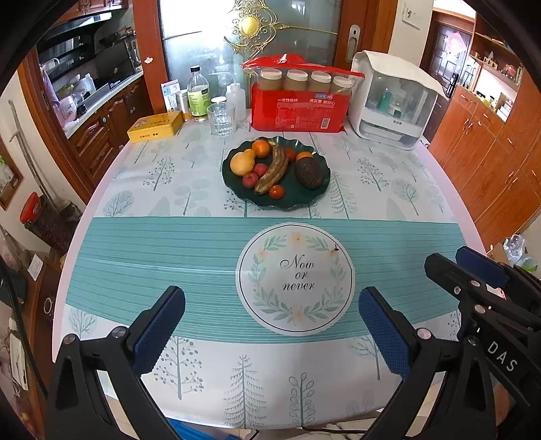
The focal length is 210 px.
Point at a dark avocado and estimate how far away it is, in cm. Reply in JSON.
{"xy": [308, 173], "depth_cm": 40.8}
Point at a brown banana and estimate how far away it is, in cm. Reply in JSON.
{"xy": [275, 173], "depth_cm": 42.1}
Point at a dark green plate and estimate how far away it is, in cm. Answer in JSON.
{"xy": [297, 194], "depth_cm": 43.2}
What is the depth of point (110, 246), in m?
0.352
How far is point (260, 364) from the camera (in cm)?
26.1
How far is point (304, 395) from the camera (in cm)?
23.3
